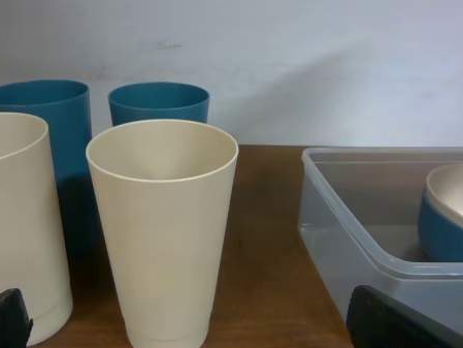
Q: To center the gripper on the container at <363, 182>, go left or right?
A: right
Q: What planar move lines the claw up with the blue cup at <160, 99>, no forward motion in metres? A rough figure will do.
A: 0.03 m left / 0.00 m up
Q: i need the depth for the blue cup at <160, 99>
Give it in metres. A rough figure will do.
A: 0.33 m
